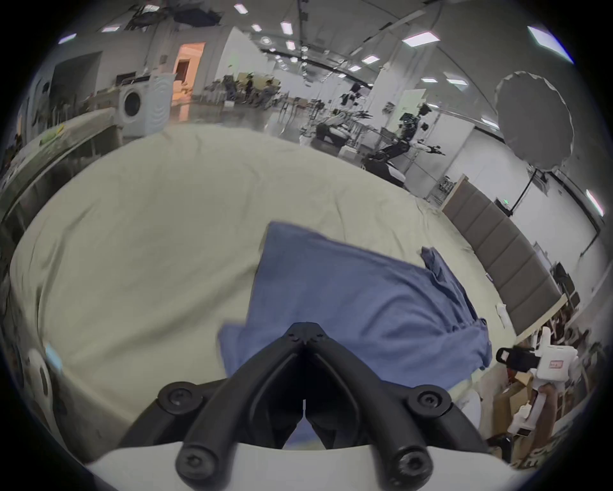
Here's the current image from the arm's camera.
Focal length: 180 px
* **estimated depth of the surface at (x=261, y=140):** 77.8cm
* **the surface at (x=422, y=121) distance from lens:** 179.1cm
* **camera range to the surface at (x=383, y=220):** 58.1cm
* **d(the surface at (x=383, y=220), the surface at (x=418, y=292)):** 29.6cm
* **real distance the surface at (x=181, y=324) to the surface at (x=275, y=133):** 373.4cm
